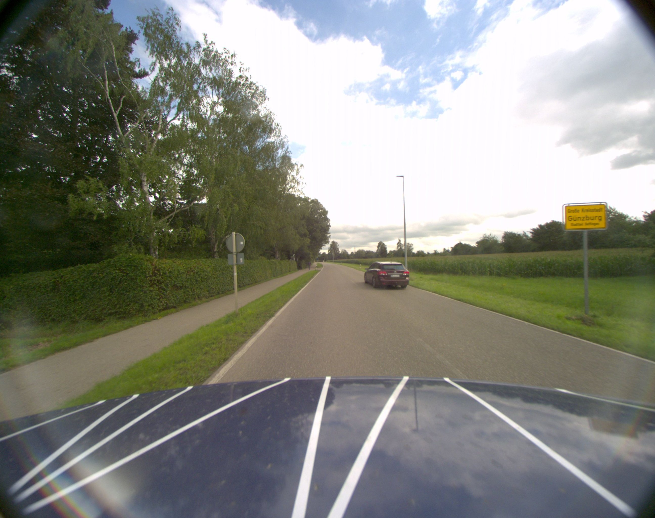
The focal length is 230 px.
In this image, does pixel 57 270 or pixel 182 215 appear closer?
pixel 57 270

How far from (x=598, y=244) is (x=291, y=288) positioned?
72.5 metres

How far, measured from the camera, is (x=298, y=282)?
18.0 m

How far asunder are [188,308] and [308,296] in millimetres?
6214

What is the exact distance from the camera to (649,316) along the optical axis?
6.27 meters

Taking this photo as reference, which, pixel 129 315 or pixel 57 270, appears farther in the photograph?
pixel 57 270

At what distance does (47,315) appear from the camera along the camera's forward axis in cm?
925

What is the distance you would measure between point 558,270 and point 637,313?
19.2 meters

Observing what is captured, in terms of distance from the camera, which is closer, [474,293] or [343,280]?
[474,293]

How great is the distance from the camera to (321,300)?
9.44 metres

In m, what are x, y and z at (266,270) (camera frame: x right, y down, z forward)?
(-7.07, 1.03, 26.17)

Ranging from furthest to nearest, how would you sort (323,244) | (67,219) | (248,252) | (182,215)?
(323,244)
(248,252)
(182,215)
(67,219)

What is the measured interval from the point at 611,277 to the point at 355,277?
22941mm

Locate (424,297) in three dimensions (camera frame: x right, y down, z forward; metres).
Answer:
(4.21, 1.57, 10.08)

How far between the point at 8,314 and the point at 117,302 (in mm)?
5213

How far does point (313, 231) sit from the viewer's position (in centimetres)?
6753

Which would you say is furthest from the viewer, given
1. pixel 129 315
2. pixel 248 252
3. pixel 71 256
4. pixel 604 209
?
pixel 248 252

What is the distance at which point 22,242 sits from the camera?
10.3 meters

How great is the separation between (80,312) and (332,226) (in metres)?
65.6

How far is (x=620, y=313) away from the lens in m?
6.97

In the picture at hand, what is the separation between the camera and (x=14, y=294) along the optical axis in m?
9.41

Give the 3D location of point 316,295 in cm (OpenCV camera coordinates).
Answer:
(-62, 163, 1111)

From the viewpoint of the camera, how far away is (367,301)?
8923 millimetres
